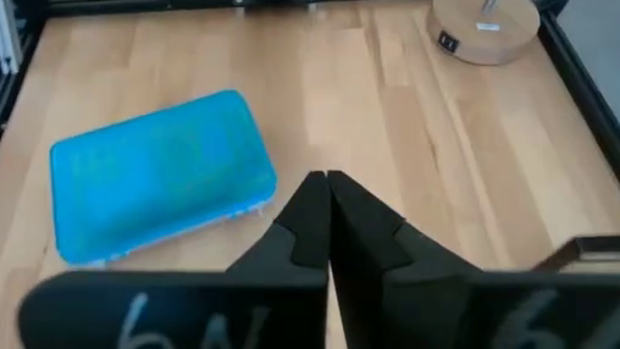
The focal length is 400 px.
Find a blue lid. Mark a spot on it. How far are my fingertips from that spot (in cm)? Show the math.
Where the fingertips would meet: pixel (317, 199), depth ≈ 10.9 cm
Blue lid: pixel (165, 172), depth ≈ 40.8 cm
Forward = object depth - fingertip depth = 40.8 - 10.9 = 29.9 cm
Right of the fingertips ≈ -12.6 cm
Down from the fingertips ≈ 2.4 cm
Distance = √(forward² + right² + down²) = √(29.9² + (-12.6)² + 2.4²) = 32.5 cm
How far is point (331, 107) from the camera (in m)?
0.493
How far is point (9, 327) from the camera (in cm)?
36.6
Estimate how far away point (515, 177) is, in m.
0.436
